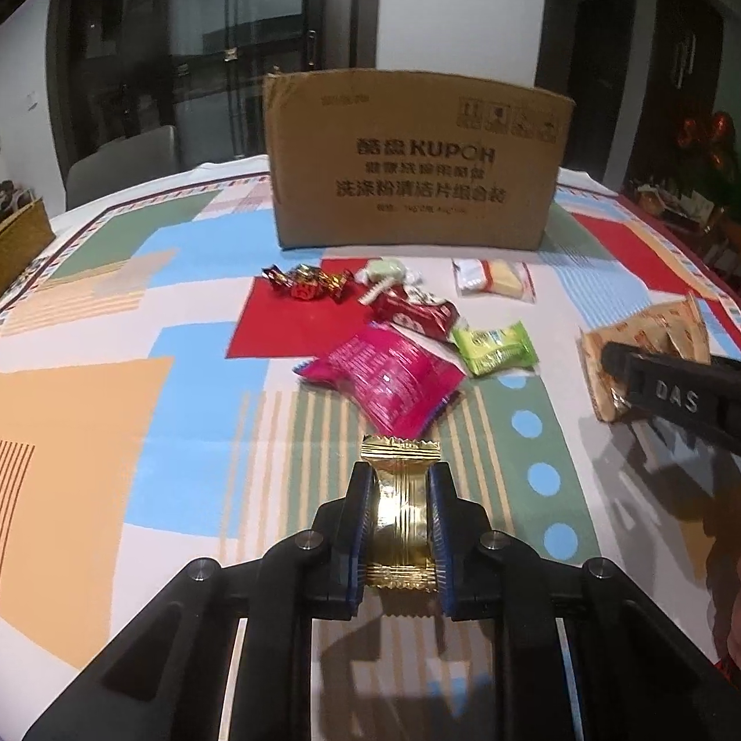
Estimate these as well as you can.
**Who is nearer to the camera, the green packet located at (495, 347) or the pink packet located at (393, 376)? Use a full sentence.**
Between the green packet located at (495, 347) and the pink packet located at (393, 376), the one closer to the camera is the pink packet.

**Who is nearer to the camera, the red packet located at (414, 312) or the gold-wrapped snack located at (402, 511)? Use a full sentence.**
Between the red packet located at (414, 312) and the gold-wrapped snack located at (402, 511), the one closer to the camera is the gold-wrapped snack.

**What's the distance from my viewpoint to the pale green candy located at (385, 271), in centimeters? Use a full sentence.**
The pale green candy located at (385, 271) sits 23.8 cm from the camera.

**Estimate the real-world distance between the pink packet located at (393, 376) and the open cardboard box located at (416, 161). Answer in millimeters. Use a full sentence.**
The open cardboard box located at (416, 161) lies at a distance from the pink packet located at (393, 376) of about 175 mm.

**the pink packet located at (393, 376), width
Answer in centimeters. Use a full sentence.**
The real-world width of the pink packet located at (393, 376) is close to 5.2 cm.

